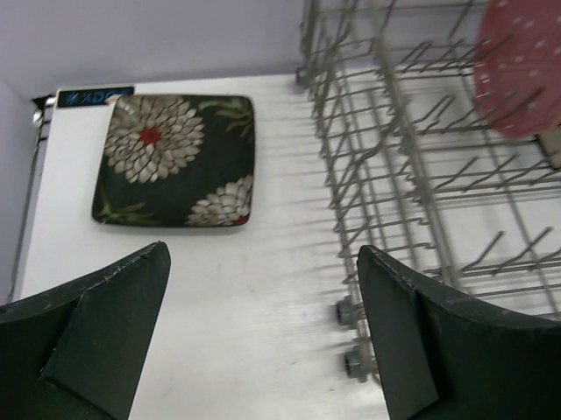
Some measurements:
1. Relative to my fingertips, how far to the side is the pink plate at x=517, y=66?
0.276 m right
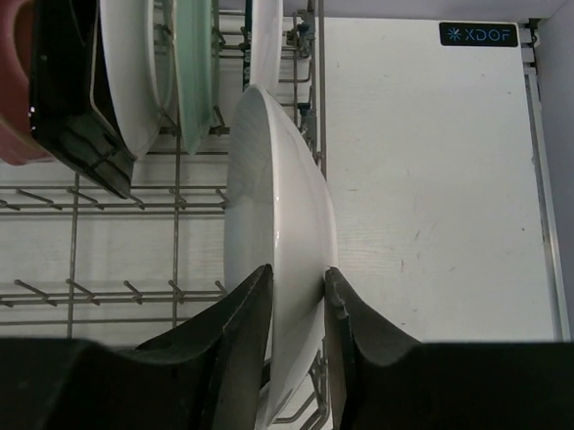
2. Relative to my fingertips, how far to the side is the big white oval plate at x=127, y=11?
0.127 m left
